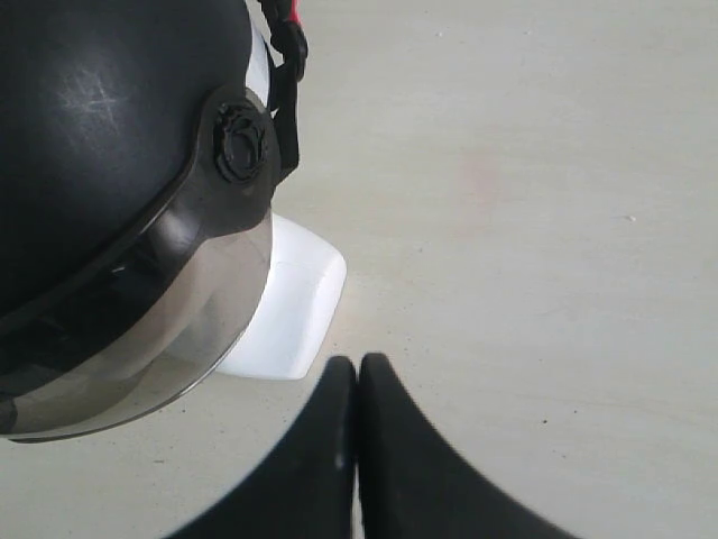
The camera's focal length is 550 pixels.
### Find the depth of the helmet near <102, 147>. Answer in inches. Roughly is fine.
~7 inches

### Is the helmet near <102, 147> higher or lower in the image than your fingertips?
higher

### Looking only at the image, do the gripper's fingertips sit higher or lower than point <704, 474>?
higher

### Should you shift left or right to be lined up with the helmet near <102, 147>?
left

